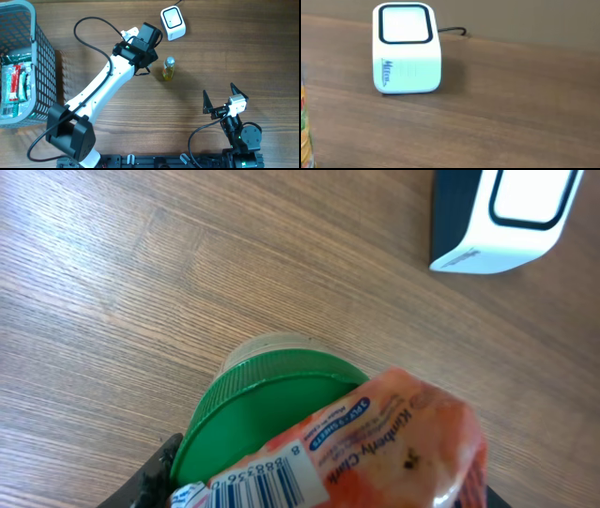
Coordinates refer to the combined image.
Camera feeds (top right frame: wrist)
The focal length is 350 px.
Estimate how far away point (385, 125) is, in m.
0.404
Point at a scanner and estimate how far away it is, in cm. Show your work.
Position in the image: (407, 46)
Opposite edges: (372, 48), (441, 48)
Apparent span = 441 − 372 = 69 px
Physical span ≈ 8.9 cm
Distance = focal length × physical span / apparent span = 350 × 8.9 / 69 = 45.1 cm
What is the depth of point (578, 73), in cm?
52.6
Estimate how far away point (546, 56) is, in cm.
57.5
